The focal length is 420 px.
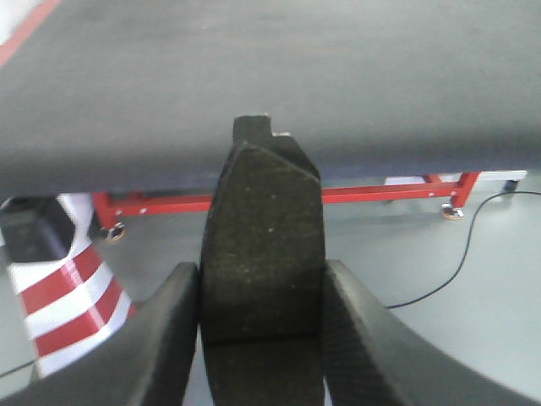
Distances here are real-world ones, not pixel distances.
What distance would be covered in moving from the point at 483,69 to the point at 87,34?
78.3cm

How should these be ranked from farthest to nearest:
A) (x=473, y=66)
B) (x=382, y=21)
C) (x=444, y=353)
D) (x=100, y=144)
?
(x=382, y=21) > (x=473, y=66) > (x=100, y=144) > (x=444, y=353)

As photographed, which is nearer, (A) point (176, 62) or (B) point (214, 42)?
(A) point (176, 62)

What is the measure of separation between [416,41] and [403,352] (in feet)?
2.992

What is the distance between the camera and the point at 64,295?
78.5 centimetres

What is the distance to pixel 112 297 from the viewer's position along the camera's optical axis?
912 mm

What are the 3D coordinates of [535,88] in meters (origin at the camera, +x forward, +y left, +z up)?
(0.715, -0.468, 0.163)

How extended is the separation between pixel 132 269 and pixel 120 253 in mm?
89

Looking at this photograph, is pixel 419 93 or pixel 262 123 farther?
pixel 419 93

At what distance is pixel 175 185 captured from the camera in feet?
1.944

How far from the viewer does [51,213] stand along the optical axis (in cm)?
73.0

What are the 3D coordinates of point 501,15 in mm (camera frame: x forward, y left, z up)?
(993, -571, 398)

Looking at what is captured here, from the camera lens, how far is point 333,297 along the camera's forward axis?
0.342 ft

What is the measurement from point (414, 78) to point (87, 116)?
552 millimetres

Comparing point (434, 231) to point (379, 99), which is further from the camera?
point (434, 231)

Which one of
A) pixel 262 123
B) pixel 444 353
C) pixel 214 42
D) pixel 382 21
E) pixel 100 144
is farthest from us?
pixel 382 21

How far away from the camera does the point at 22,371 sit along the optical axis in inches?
43.70

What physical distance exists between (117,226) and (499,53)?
1.264 m

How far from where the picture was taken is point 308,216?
0.115m

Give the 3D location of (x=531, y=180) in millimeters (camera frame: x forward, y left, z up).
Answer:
(1681, -1083, 14)

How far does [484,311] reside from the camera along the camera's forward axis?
1231 millimetres

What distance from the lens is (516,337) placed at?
1.165 metres

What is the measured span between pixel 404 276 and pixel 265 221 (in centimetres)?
133.0
